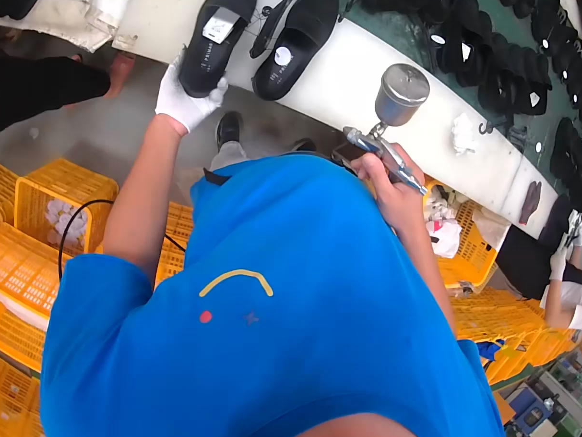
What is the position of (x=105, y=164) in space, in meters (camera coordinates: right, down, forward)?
(-1.013, -0.271, 1.348)

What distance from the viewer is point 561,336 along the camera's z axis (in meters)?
1.723

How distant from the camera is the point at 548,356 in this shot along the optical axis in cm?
173.6

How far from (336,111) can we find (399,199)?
30.9 centimetres

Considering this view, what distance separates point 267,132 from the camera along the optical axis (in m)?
1.293

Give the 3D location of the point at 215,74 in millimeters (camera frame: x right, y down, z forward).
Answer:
(-125, -228, 420)

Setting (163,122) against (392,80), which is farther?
(163,122)

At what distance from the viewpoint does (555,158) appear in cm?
88.4

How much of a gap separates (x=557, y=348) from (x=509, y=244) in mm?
2148

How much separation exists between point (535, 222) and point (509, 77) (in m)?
0.623

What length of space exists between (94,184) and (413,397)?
50.67 inches

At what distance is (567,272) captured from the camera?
2.621 ft

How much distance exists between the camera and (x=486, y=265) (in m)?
1.151

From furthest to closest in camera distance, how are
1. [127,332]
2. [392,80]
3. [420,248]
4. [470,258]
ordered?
[470,258] → [420,248] → [392,80] → [127,332]

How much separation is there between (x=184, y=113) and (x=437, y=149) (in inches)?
24.39

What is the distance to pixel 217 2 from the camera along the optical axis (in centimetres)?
39.0

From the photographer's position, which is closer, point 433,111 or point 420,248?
point 420,248

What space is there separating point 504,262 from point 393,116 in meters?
1.233

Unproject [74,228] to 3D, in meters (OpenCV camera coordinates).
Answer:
(-1.007, 0.065, 1.095)

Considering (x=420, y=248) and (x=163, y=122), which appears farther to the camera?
(x=163, y=122)

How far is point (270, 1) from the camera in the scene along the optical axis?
1.495 ft

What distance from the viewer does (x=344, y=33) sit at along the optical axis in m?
0.522

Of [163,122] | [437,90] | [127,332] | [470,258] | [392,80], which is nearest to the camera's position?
[127,332]
